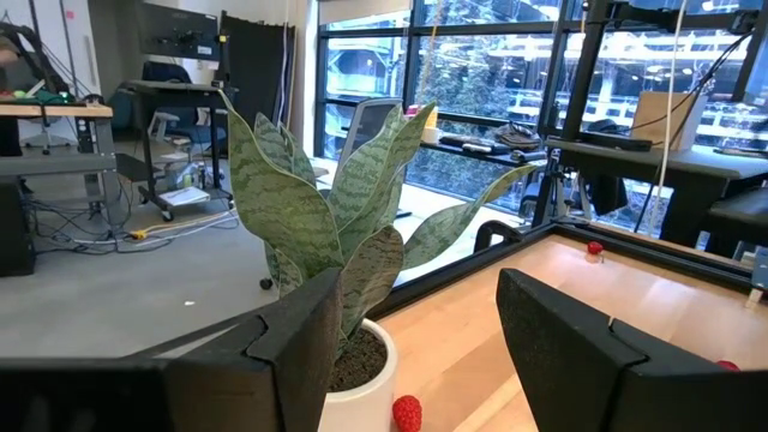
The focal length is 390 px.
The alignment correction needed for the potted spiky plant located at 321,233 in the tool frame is 5 centimeters to the left and 2 centimeters down.
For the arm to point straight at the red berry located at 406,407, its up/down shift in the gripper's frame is 19 centimeters down.
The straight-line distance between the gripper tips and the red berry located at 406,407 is 24 centimeters.
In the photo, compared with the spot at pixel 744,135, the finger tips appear lower.
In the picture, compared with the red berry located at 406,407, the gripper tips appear higher.
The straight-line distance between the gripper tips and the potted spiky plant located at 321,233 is 10 centimeters.
